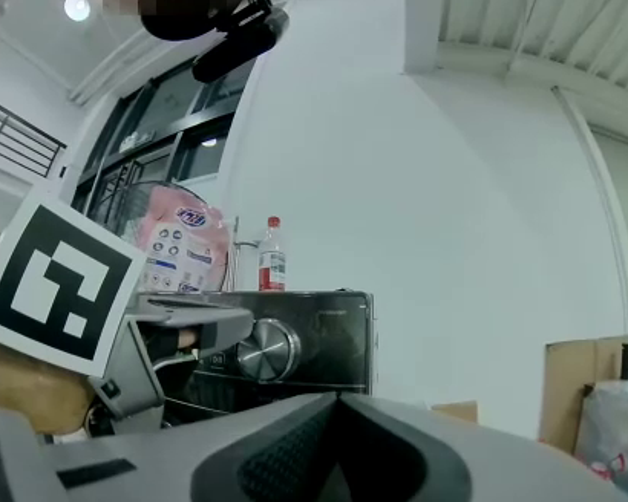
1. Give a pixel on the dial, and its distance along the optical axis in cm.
(268,348), 21.4 cm
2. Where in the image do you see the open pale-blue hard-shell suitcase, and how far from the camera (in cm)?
I can't tell, because I don't see any open pale-blue hard-shell suitcase.
